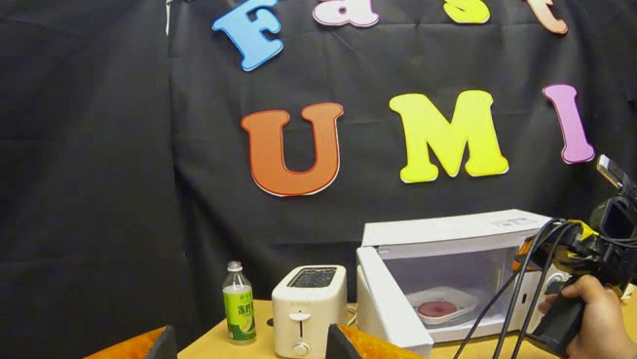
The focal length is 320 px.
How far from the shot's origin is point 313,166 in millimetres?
871

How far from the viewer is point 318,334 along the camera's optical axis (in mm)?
466

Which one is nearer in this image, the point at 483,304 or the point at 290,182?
the point at 483,304

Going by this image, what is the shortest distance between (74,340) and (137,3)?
119.4 cm

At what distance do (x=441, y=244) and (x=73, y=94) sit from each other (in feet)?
2.95

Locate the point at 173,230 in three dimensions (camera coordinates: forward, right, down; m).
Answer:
(0.828, -0.419, 0.170)

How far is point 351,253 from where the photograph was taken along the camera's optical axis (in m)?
0.83

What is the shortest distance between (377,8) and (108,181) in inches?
40.43

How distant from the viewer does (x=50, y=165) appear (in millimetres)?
524

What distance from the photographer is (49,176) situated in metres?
0.52

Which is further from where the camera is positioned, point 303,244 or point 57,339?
point 303,244

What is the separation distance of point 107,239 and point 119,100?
1.433 feet

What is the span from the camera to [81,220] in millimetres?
583

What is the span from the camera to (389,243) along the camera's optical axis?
0.49 m

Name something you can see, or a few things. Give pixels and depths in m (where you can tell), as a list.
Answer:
- bottle (239,303): 0.529 m
- toaster (306,311): 0.468 m
- open door (387,315)

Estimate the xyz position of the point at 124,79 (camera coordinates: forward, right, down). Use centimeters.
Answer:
(73.0, -54.4, -34.0)

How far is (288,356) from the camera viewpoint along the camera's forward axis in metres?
0.48

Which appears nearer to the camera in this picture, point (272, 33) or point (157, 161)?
point (157, 161)
